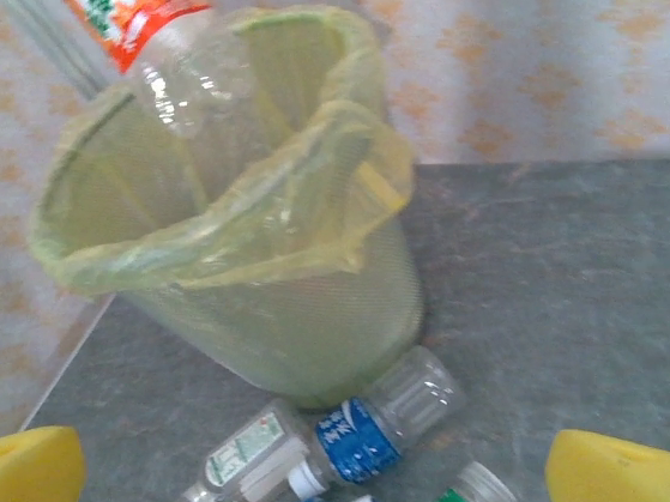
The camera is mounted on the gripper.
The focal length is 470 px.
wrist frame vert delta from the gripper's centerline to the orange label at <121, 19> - 8 centimetres up
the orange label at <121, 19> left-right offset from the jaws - 9 centimetres left
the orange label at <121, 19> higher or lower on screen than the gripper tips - higher
